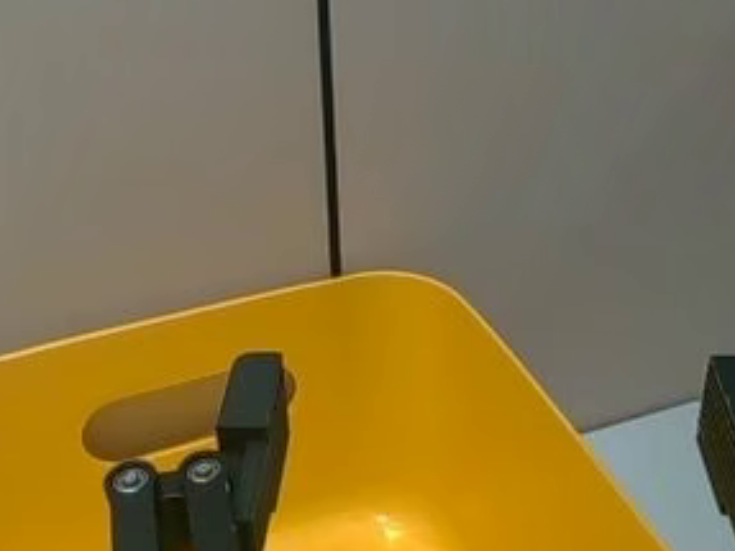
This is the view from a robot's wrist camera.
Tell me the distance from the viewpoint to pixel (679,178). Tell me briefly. I'd say 0.421 m.
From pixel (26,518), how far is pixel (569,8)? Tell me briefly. It comes to 0.274 m.
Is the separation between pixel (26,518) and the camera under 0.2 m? No.
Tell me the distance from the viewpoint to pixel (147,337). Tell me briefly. It's about 0.370 m away.
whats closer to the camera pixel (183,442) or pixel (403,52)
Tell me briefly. Pixel (403,52) is nearer the lens.
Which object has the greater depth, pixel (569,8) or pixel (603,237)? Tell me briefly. Pixel (603,237) is deeper.
